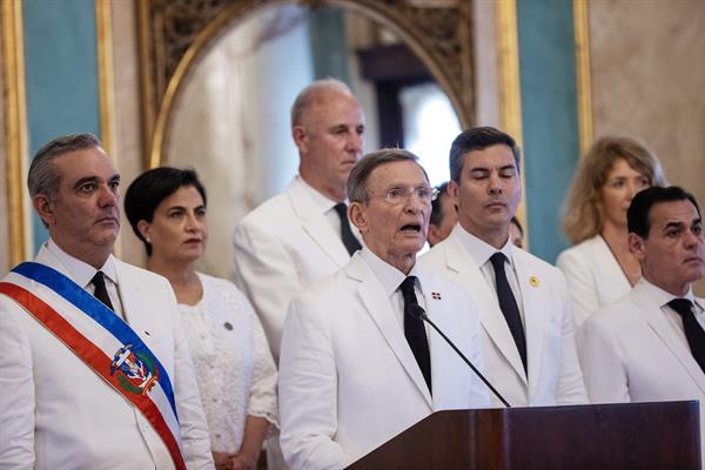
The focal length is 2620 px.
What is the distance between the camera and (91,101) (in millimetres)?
10609

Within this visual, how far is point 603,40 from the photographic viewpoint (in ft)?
40.0

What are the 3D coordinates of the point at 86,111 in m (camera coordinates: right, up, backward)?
(-1.07, 0.50, -10.57)

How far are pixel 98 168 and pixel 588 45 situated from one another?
19.2 ft

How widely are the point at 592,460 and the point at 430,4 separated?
648 cm

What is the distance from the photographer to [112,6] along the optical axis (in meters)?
10.8

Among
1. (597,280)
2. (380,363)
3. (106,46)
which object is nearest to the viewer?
(380,363)

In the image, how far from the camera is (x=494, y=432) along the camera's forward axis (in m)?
5.42

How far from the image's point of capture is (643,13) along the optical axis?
40.4ft

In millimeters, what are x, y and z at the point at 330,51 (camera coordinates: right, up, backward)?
(-104, 879, -12547)

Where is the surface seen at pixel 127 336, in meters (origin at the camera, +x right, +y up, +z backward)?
(-0.55, -0.25, -6.43)

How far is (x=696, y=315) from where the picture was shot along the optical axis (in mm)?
7977

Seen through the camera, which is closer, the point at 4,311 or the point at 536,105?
the point at 4,311

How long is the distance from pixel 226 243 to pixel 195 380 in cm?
476

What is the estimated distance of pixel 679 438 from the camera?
5.75 metres

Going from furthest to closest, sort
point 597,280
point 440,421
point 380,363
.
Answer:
point 597,280 > point 380,363 > point 440,421

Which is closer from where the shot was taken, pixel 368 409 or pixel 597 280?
pixel 368 409

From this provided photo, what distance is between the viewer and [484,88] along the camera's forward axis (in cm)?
1189

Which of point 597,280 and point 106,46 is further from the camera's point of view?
point 106,46

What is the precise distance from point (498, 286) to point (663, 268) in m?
0.68

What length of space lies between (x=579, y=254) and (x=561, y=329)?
4.95ft

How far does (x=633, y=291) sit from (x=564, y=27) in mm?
4241

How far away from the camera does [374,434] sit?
642 cm
